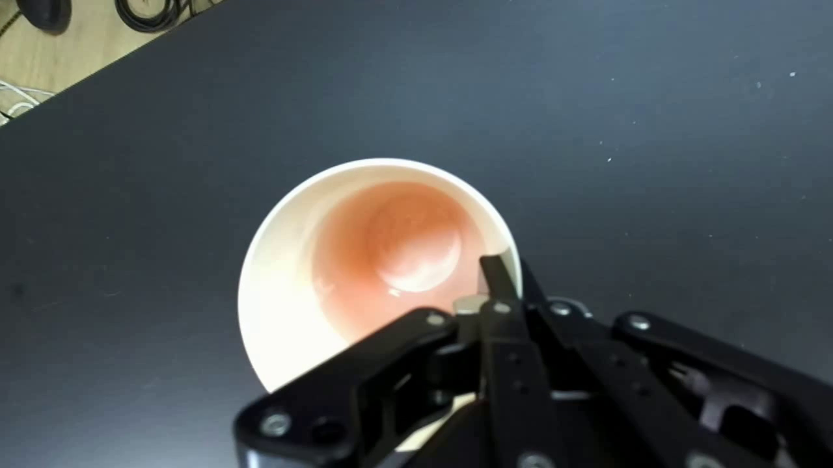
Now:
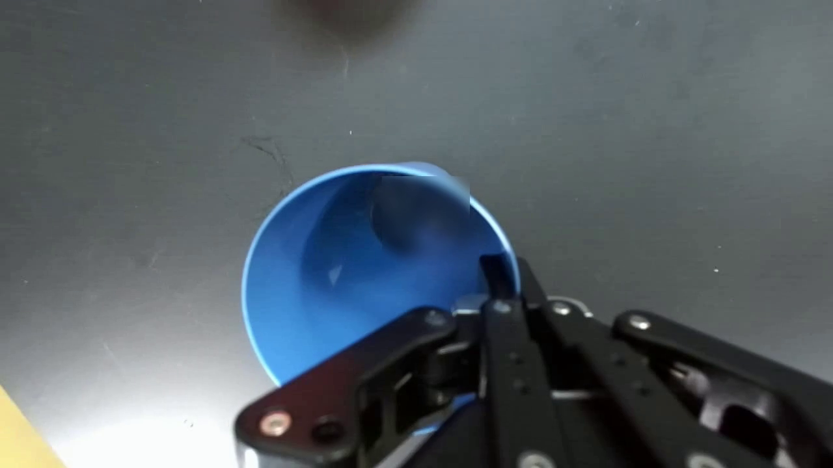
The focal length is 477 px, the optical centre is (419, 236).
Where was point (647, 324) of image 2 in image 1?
on the gripper
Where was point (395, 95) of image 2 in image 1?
hidden
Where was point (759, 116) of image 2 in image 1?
out of view
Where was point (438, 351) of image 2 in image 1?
on the gripper
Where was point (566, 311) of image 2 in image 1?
on the gripper
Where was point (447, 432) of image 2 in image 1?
on the gripper
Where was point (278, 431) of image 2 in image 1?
on the gripper
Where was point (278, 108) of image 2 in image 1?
hidden
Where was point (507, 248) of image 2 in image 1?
moved
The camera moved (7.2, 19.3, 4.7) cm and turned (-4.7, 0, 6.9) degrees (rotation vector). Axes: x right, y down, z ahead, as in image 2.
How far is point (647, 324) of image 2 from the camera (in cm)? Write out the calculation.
Same point in image 1: it moves with the camera, so can't triangulate
Depth by eye ≈ 11.9 cm
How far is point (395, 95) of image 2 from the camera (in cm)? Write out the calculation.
Same point in image 1: hidden, so can't triangulate
Depth by eye ≈ 32.3 cm
